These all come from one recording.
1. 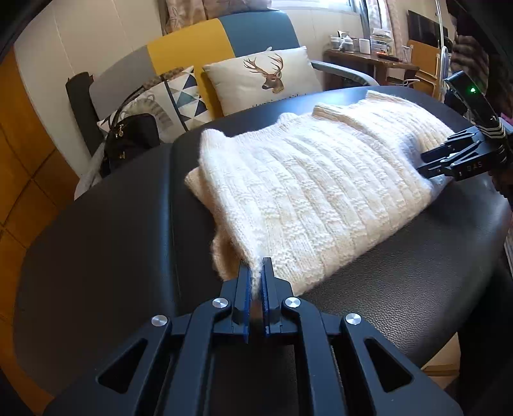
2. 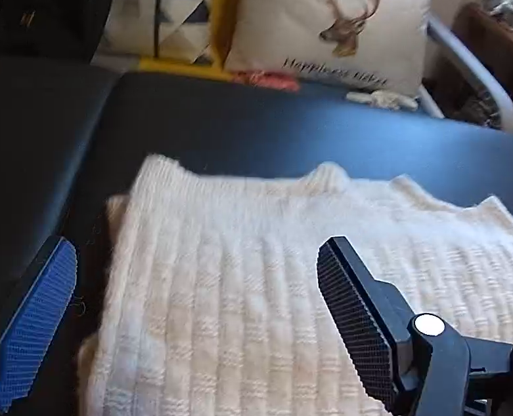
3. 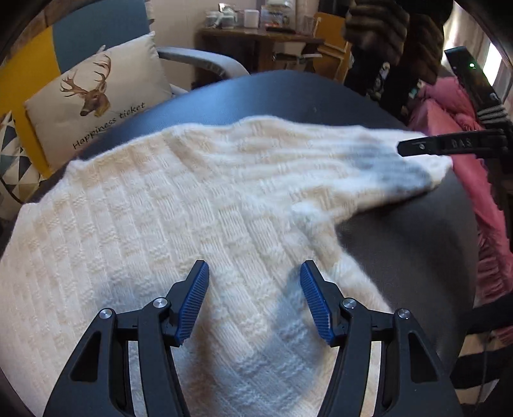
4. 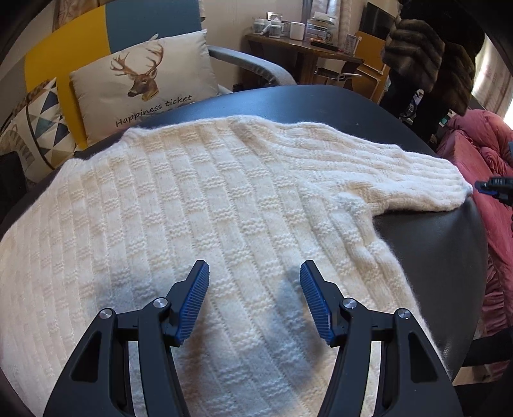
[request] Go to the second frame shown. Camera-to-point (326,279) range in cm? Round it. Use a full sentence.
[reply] By my estimate, point (326,279) is 12 centimeters from the camera.
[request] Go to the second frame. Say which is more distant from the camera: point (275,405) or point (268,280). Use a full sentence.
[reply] Of point (275,405) and point (268,280), the one farther from the camera is point (268,280).
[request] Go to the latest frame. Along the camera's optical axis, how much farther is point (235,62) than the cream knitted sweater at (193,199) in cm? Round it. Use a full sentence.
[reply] Compared with the cream knitted sweater at (193,199), point (235,62) is farther from the lens by 30 centimeters.
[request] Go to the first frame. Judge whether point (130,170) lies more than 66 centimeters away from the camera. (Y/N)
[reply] N
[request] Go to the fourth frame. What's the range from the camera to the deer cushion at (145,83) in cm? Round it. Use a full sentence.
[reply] The depth of the deer cushion at (145,83) is 42 centimeters.
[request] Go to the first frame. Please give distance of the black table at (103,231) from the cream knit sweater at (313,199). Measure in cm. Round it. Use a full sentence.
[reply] The real-world distance between the black table at (103,231) and the cream knit sweater at (313,199) is approximately 36 centimeters.
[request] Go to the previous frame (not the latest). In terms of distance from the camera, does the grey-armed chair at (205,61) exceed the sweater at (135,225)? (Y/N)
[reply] Y
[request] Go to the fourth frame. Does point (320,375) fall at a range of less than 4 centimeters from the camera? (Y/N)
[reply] N
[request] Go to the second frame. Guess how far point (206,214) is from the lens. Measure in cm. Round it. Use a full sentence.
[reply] The distance between the lens and point (206,214) is 31 centimeters.
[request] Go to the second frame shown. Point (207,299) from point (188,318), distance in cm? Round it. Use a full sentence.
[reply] The distance of point (207,299) from point (188,318) is about 2 centimeters.
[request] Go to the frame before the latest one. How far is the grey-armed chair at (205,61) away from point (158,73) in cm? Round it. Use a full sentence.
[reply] A string stretched from the grey-armed chair at (205,61) to point (158,73) would measure 22 centimeters.
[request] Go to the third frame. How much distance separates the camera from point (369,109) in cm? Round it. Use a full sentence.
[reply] Point (369,109) appears at a camera distance of 23 centimeters.
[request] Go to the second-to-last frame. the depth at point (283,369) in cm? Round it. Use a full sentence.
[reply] Seen from the camera, point (283,369) lies at a depth of 9 centimeters.
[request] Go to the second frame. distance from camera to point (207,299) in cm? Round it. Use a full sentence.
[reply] The depth of point (207,299) is 26 centimeters.
